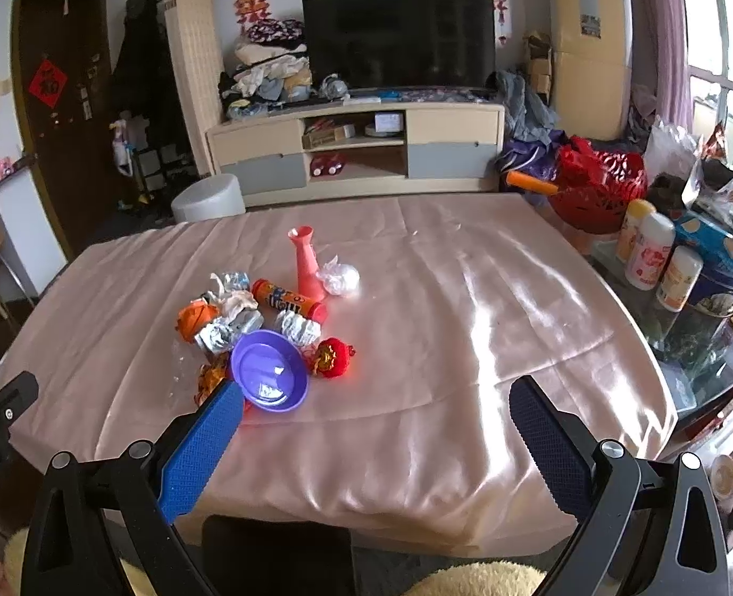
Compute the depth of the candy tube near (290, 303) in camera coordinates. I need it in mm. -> 354
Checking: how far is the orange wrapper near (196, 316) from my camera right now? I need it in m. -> 0.315
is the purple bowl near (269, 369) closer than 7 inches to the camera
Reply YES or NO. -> NO
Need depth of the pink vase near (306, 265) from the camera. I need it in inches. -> 14.5
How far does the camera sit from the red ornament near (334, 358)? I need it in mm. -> 289
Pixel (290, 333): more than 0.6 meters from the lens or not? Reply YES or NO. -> NO
